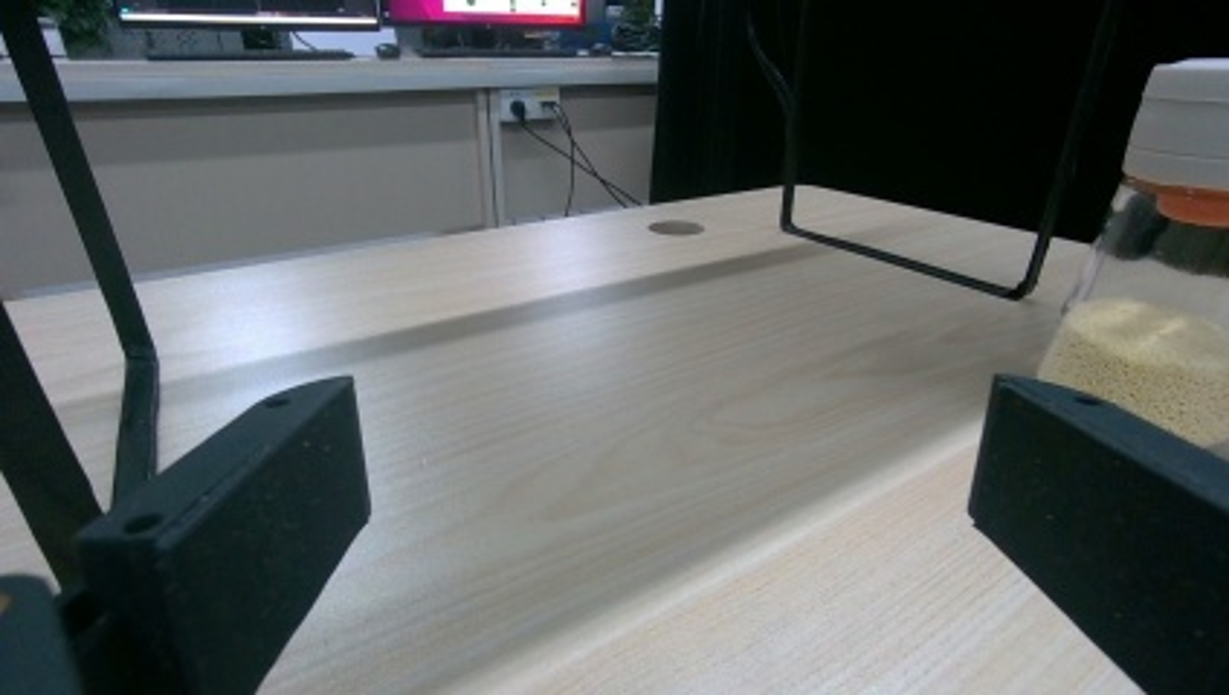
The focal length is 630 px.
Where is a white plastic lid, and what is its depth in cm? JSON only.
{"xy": [1181, 134], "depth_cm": 23.2}
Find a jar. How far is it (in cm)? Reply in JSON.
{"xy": [1137, 351], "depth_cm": 25.6}
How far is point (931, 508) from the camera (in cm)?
22.8
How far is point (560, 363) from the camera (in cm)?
33.3
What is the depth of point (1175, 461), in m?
0.066
